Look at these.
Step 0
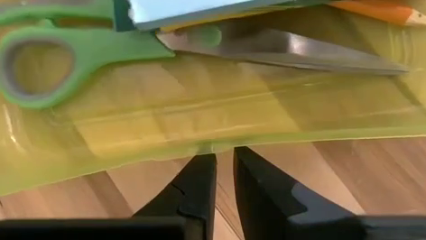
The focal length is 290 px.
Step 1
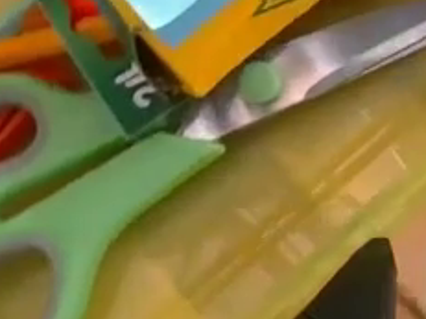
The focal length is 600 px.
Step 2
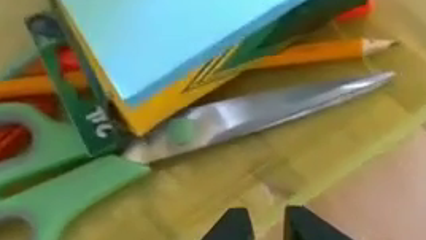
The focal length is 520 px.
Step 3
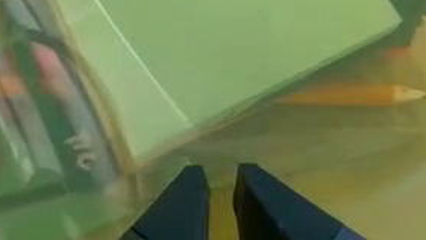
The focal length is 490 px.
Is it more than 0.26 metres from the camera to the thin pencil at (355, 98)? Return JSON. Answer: {"estimate": false}
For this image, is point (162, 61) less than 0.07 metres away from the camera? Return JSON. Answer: {"estimate": false}
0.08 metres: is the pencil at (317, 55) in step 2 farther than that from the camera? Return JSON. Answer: {"estimate": true}
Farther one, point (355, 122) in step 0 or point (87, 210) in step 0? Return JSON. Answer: {"estimate": "point (87, 210) in step 0"}
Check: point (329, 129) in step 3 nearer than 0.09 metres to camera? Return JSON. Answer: {"estimate": false}
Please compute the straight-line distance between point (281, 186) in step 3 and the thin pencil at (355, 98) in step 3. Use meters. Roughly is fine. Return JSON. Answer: {"estimate_m": 0.08}
